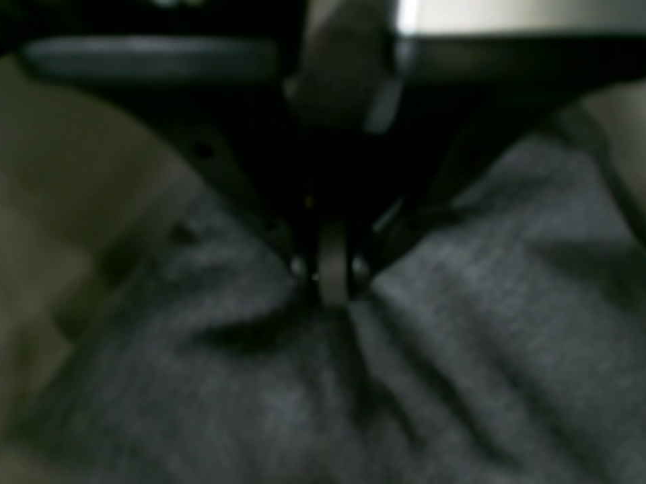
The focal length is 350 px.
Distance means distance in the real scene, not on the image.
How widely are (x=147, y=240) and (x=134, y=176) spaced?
0.076ft

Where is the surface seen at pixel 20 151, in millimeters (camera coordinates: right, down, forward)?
(-100, -30, 125)

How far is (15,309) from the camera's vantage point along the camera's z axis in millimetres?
128

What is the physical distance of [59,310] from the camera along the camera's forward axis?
0.131 metres

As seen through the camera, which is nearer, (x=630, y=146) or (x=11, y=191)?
(x=11, y=191)

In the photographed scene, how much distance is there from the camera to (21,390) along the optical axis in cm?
13.0

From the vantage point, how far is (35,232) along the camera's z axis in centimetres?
12.8

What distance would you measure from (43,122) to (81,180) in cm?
2.2

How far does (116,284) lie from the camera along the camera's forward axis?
5.23 inches

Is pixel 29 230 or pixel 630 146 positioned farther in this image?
pixel 630 146

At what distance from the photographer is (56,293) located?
0.130 meters

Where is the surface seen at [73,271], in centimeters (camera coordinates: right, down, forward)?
(-8.7, 1.0, 13.0)

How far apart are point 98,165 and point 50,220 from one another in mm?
24

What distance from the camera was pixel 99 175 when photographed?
129 millimetres

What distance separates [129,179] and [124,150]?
0.010 meters

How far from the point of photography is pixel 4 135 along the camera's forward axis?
123 mm
